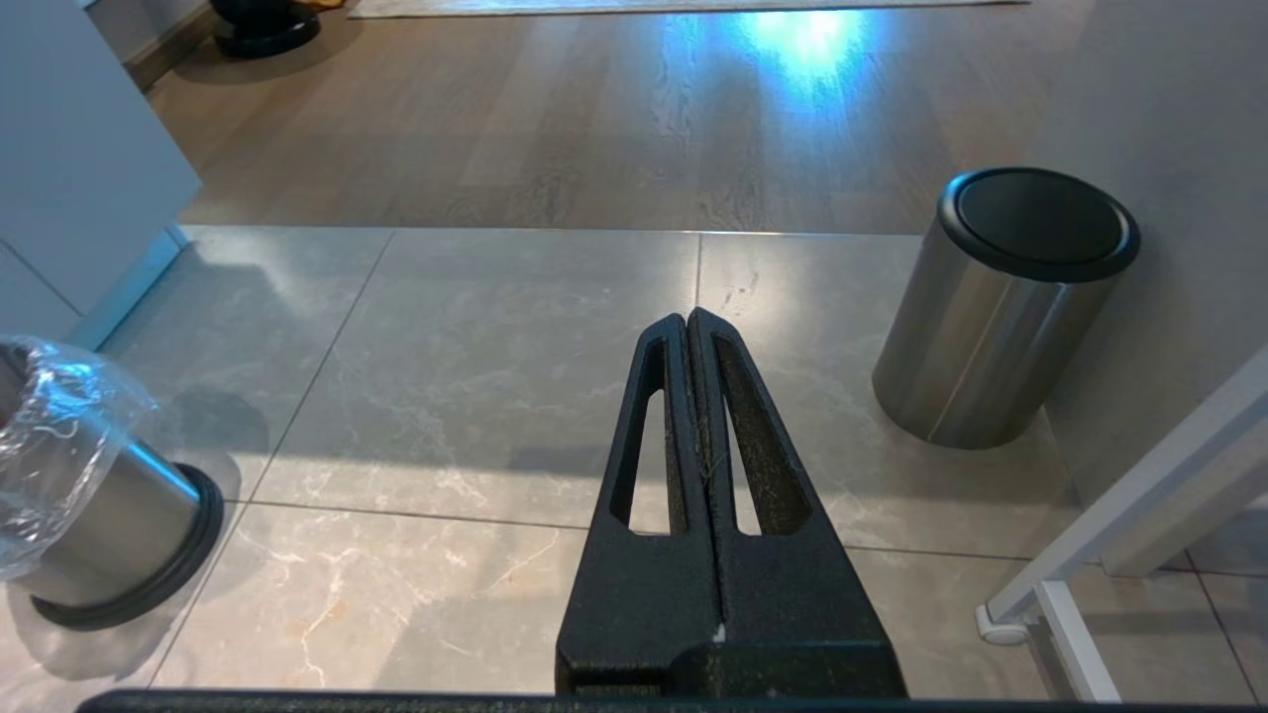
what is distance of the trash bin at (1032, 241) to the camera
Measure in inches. Around 26.0in.
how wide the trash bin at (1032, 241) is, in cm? Around 20.2cm.
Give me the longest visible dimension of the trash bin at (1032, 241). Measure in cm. Around 35.4cm.
